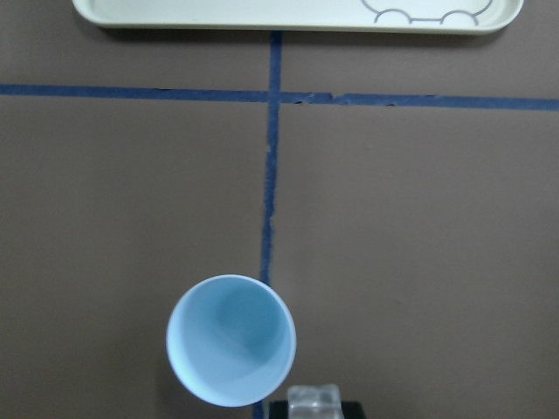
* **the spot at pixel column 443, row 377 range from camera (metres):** 0.312
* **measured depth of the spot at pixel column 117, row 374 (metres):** 0.324
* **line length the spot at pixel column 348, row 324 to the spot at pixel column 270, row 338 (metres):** 0.063
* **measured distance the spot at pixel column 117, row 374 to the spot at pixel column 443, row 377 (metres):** 0.257
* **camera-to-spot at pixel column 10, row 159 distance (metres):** 0.346
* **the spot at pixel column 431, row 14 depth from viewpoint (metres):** 0.338
